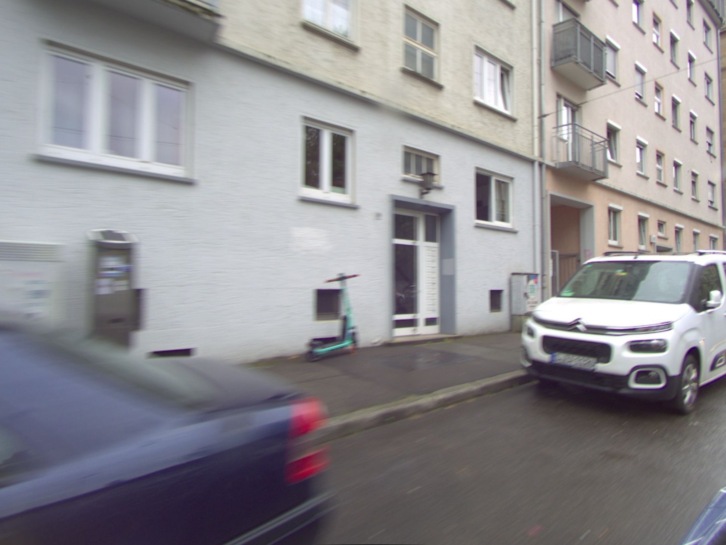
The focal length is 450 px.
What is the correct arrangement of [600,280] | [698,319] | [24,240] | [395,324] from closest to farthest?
1. [24,240]
2. [698,319]
3. [600,280]
4. [395,324]

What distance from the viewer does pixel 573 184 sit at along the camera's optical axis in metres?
13.0

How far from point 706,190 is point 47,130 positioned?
86.4ft

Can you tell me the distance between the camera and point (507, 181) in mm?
11292

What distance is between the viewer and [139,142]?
579 centimetres

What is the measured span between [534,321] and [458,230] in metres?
4.28

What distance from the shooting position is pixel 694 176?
20339 millimetres

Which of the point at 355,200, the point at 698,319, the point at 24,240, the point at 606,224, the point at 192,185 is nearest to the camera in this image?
the point at 24,240

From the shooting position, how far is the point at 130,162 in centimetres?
569

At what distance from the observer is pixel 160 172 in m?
5.88

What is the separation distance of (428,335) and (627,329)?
4.58 m

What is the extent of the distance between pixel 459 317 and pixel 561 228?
23.4ft

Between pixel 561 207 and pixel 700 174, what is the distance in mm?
11988

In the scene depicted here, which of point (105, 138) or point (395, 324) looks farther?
point (395, 324)

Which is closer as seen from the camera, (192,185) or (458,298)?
(192,185)

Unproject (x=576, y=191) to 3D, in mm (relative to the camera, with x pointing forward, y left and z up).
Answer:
(13054, -6274, 2282)

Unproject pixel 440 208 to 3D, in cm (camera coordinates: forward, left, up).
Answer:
(940, -164, 130)

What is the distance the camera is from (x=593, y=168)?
12420mm

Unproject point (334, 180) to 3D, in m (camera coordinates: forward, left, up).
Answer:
(8.81, 0.54, 1.73)

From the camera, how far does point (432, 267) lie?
946 cm

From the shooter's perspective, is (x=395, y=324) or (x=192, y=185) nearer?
(x=192, y=185)

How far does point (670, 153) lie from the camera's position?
18.3 meters

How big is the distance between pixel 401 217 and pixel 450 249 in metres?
1.96
